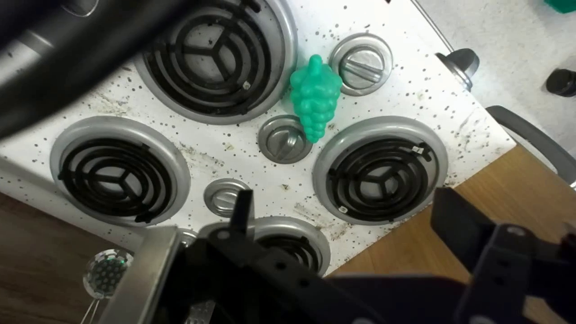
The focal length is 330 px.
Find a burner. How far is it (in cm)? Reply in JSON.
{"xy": [209, 70], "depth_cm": 27.4}
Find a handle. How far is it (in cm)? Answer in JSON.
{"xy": [509, 119], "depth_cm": 38.9}
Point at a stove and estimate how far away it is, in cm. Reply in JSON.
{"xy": [181, 135], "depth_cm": 31.4}
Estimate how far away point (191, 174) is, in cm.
33.9
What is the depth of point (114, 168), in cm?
32.4
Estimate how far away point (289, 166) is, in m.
0.329
